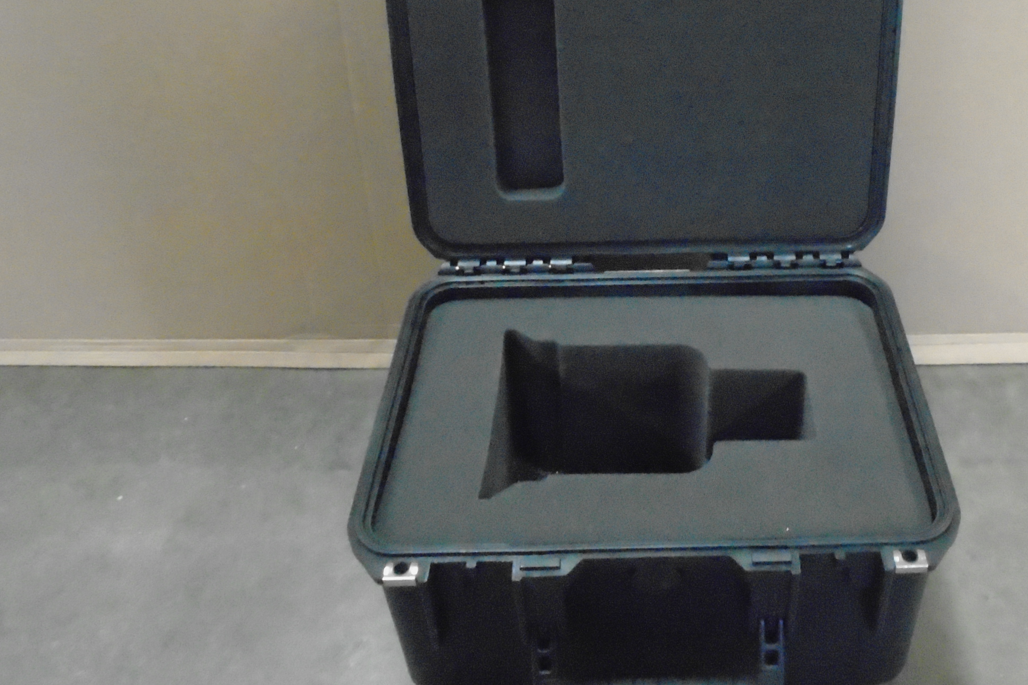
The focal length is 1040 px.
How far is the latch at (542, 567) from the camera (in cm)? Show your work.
Endpoints: (511, 567), (580, 560)
True size ≈ 4.6 cm
Apparent size = √((580 - 511)² + (567 - 560)²) = 69 px
Distance from the camera = focal length · true size / apparent size = 1040 · 4.6 / 69 = 69.3 cm
